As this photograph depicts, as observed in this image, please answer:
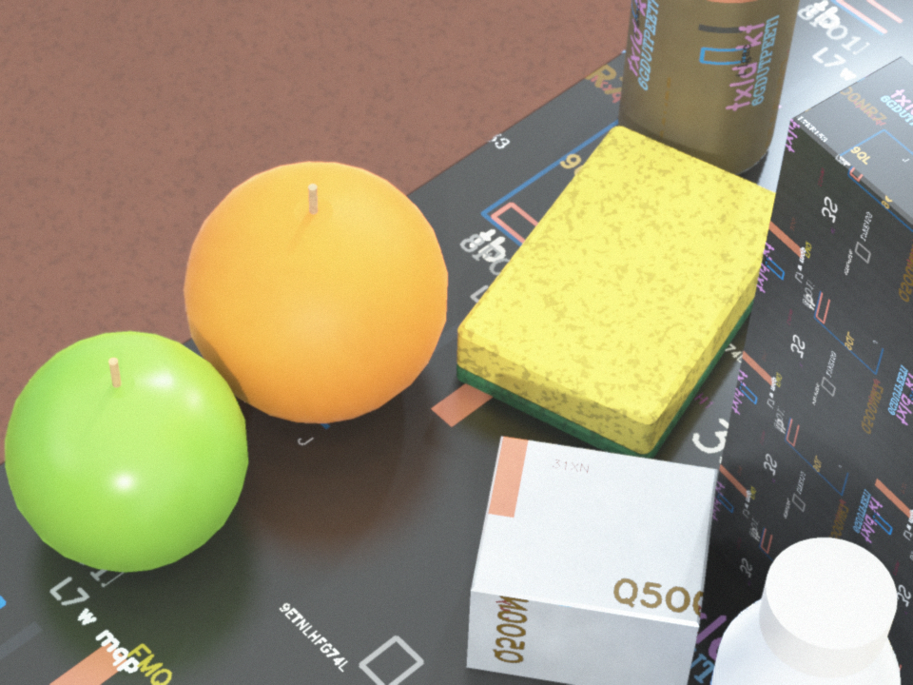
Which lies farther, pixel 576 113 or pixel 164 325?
pixel 164 325

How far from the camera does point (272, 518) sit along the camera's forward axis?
0.656 metres

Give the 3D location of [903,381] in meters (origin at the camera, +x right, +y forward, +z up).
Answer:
(0.106, 0.528, -0.009)

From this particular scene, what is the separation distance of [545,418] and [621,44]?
1.123 metres

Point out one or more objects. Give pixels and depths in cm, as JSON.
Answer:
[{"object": "sponge", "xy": [621, 296], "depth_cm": 68.1}]

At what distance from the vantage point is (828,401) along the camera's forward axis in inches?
22.04

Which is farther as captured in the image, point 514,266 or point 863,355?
point 514,266

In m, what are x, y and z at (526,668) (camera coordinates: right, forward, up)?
(0.020, 0.620, -0.091)

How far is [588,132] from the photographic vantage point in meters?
0.758

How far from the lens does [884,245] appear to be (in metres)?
0.508

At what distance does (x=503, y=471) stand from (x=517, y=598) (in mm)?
41

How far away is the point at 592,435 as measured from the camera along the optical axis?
671 mm

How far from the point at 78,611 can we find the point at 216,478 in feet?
0.204

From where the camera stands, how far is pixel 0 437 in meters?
1.511

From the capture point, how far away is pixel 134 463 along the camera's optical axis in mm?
598

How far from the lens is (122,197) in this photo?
1.650 meters

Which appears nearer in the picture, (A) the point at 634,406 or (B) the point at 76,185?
(A) the point at 634,406

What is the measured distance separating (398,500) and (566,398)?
0.193ft
